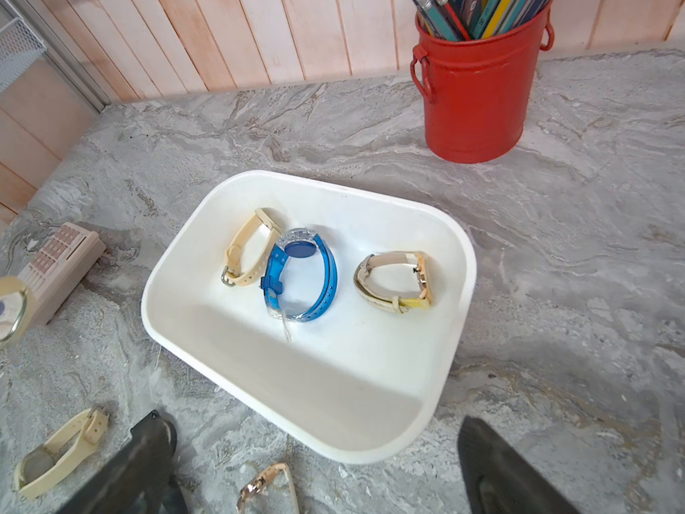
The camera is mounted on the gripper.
(1) Gust hitting the tan-strapped watch near [41, 470] on its centre-facing side: would it move left or right in the photo?
(A) right
(B) left
Solution: (B)
(2) Which direction, right or left, would the tan-strapped watch near [41, 470] need to go to end up on the other side of the blue watch near [299, 242] as seen by the camera?
(A) right
(B) left
Solution: (A)
